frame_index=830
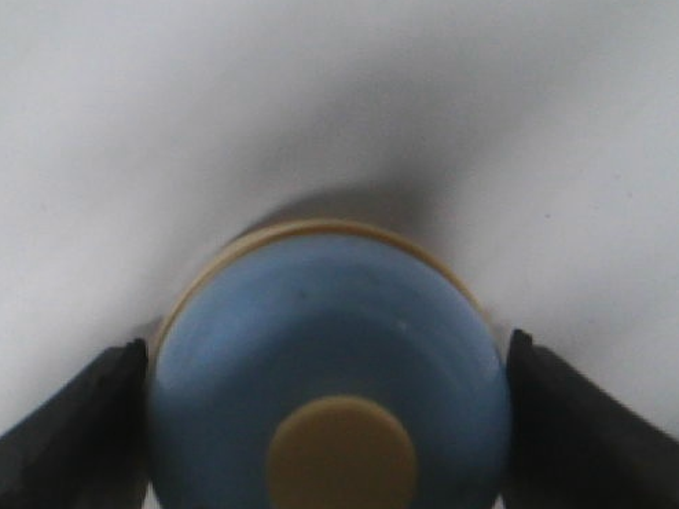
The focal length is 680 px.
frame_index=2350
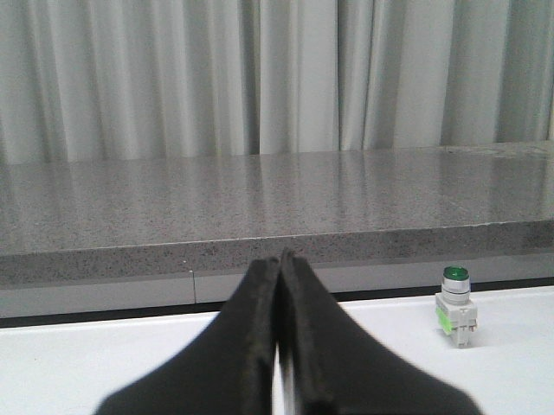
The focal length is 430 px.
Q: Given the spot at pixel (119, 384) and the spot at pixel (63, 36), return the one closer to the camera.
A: the spot at pixel (119, 384)
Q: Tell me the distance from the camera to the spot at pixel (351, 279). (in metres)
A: 0.546 m
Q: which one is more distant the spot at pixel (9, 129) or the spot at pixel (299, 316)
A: the spot at pixel (9, 129)
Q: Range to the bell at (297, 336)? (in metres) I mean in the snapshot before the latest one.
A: 0.089 m
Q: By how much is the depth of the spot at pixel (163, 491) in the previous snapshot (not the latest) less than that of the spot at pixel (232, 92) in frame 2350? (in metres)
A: 1.001 m
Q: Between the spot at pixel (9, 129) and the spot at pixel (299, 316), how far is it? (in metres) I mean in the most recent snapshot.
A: 1.159 m
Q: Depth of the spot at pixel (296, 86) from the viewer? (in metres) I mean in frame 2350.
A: 1.082 m
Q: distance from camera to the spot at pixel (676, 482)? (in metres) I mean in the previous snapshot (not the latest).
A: 0.072 m
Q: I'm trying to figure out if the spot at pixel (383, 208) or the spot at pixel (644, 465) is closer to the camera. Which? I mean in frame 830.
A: the spot at pixel (644, 465)
